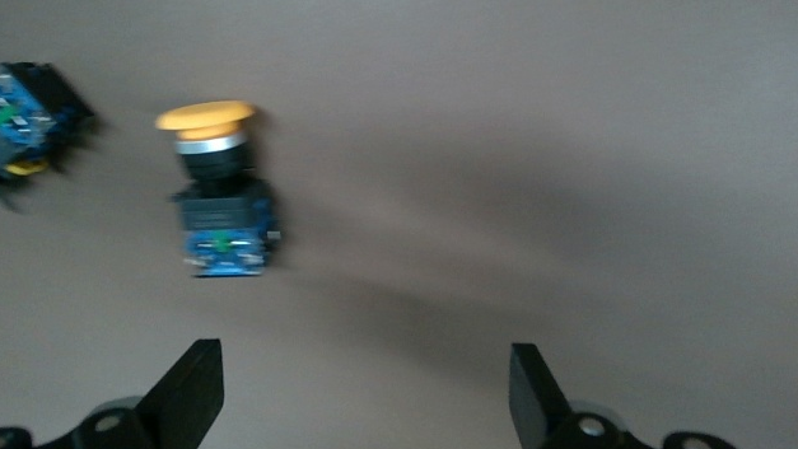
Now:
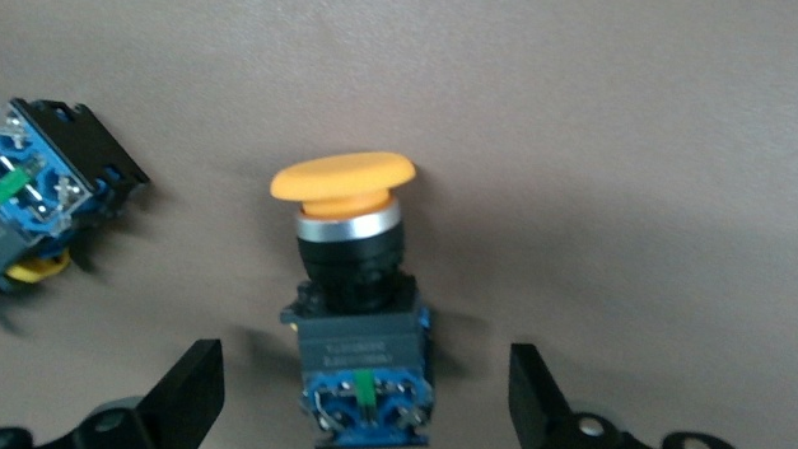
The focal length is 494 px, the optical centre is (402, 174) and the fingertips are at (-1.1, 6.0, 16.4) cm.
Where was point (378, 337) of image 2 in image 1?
[225, 211]
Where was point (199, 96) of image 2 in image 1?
[124, 61]
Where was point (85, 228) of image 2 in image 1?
[55, 144]
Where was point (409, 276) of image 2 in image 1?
[251, 175]
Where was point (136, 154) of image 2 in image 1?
[86, 97]
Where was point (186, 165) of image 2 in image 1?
[118, 105]
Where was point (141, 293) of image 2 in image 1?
[94, 186]
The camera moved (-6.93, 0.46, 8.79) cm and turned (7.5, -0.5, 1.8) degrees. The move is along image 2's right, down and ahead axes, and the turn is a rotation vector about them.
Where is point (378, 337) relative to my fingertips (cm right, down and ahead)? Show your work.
In image 1: (225, 211)
Lens distortion: small
Without the rotation = (225, 211) rotated by (-7.5, 0.5, -1.8) degrees = (229, 282)
Parallax in x = 229 - 378 = -149 px
Pixels from centre = 229 - 402 = -173 px
Depth = (focal length × move right - pixels from centre × move ahead) / parallax = (494 × (-6.93) - (-173) × 8.79) / (-149) = (-3423.42 - (-1520.67)) / (-149) = -1902.75 / (-149) = 12.8 cm
Right of the camera = (x - centre x) × depth / focal length = (378 - 402) × 12.8 / 494 = -0.6 cm
Down from the camera = (y - centre y) × depth / focal length = (337 - 174) × 12.8 / 494 = 4.2 cm
From the fingertips = (right, down, depth) - fingertips = (-0.6, 4.2, 12.8) - (-1.1, 6.0, 16.4) = (0.5, -1.8, -3.6) cm
Between the fingers? no
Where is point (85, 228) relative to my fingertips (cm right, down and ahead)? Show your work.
In image 1: (55, 144)
Lens distortion: small, but the parallax is too slight for a reliable depth
Estimated depth ≈ 15.0 cm
Right of the camera = (x - centre x) × depth / focal length = (85 - 402) × 15.0 / 494 = -9.6 cm
Down from the camera = (y - centre y) × depth / focal length = (228 - 174) × 15.0 / 494 = 1.6 cm
From the fingertips = (right, down, depth) - fingertips = (-9.6, 1.6, 15.0) - (-1.1, 6.0, 16.4) = (-8.5, -4.4, -1.4) cm
Between the fingers? no
